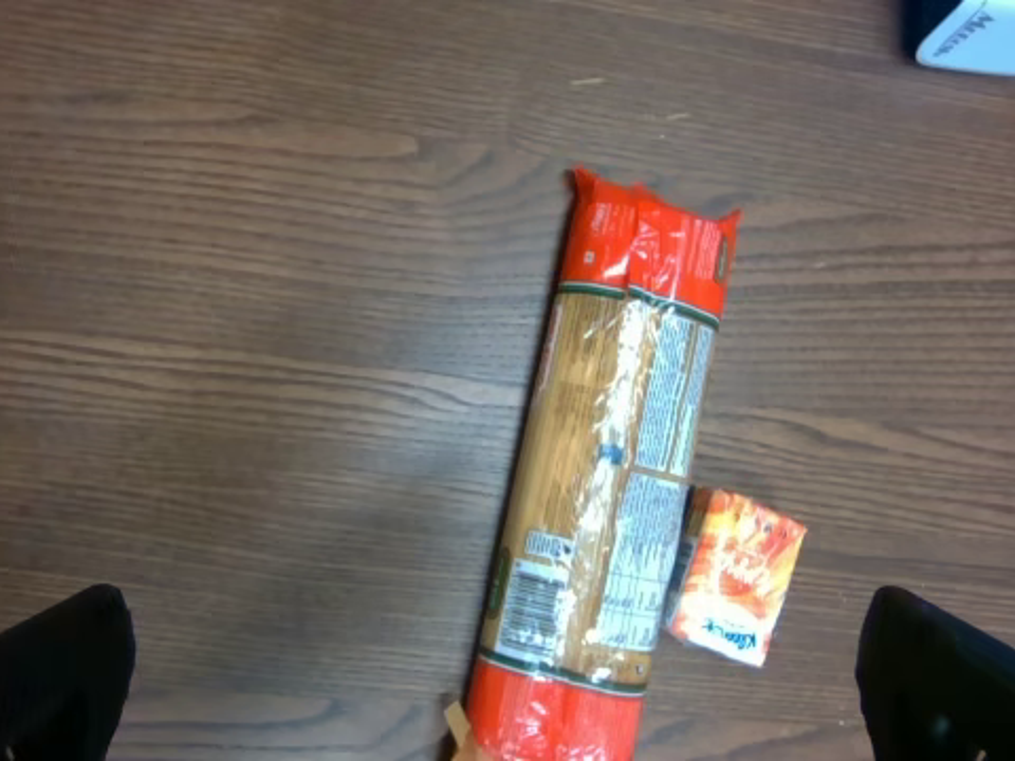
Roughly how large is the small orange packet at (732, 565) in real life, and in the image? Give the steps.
Real size: about 7.3 cm
Edges: (706, 648), (753, 501)
Apparent size = sqrt((753 - 706)^2 + (648 - 501)^2) = 154 px
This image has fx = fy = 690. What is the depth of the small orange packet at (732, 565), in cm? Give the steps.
Distance from the camera = focal length * real size / apparent size = 690 * 7.3 / 154 = 32.7 cm
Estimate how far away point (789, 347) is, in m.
0.374
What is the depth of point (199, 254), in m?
0.341
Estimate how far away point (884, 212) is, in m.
0.388
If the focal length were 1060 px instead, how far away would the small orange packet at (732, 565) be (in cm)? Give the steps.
Distance from the camera = focal length * real size / apparent size = 1060 * 7.3 / 154 = 50.2 cm
